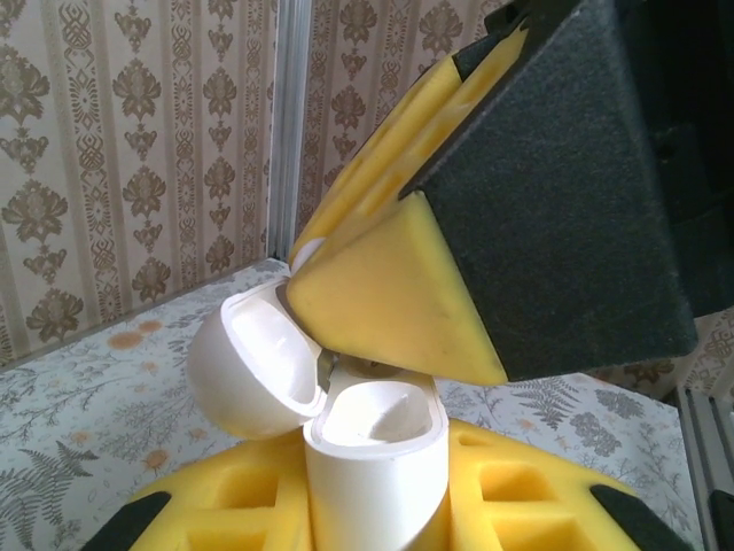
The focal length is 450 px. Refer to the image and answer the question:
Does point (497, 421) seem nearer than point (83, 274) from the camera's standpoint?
Yes

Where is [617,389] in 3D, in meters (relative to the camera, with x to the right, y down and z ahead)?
(0.347, 0.159, 0.623)

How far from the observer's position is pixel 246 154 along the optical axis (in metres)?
0.779

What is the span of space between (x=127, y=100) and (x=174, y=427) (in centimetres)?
40.8

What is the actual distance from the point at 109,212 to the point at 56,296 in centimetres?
12.4

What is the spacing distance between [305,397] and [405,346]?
0.059ft

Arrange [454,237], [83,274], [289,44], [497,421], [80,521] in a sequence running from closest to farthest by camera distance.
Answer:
[454,237]
[80,521]
[497,421]
[83,274]
[289,44]

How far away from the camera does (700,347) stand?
62.2 centimetres

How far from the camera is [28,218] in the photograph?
0.503m

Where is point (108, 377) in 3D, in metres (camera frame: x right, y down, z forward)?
(-0.302, 0.116, 0.509)

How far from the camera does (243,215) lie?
0.822 metres

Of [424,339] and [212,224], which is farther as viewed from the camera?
[212,224]

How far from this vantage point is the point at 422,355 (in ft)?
0.236

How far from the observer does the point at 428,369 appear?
0.240 ft

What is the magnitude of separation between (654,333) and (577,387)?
617 millimetres

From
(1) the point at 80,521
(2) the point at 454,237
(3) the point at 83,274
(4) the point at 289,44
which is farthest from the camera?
(4) the point at 289,44

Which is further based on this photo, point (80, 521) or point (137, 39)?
point (137, 39)

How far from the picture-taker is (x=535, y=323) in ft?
0.218

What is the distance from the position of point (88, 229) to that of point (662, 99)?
2.133 feet

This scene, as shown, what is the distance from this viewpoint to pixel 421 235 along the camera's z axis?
0.198ft

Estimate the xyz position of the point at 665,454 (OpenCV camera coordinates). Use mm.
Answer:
(346, 208, 518)

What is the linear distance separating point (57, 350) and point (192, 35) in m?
0.451

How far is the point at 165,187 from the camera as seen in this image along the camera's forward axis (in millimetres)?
654
